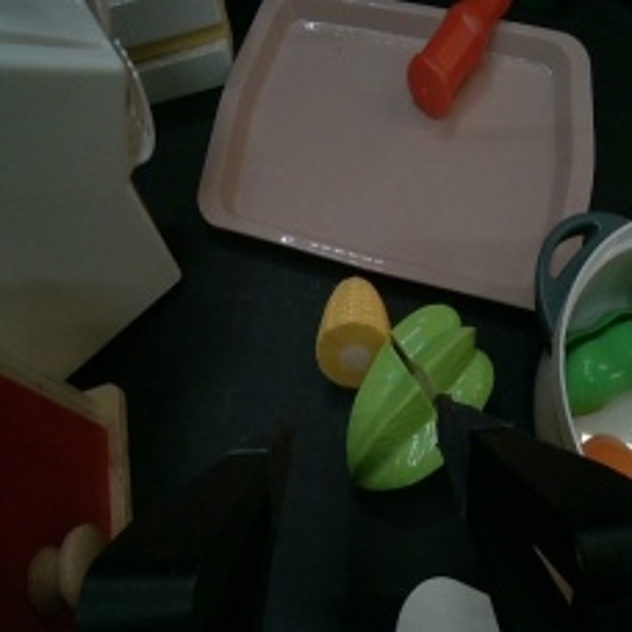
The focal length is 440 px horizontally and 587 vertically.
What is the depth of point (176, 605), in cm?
6.9
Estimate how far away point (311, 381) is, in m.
0.225
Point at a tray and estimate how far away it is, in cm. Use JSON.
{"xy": [361, 153], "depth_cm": 26.1}
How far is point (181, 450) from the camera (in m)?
0.219
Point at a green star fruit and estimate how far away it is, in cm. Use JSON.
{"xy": [419, 417], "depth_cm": 18.1}
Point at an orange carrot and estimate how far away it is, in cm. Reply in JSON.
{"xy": [461, 48], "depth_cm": 24.4}
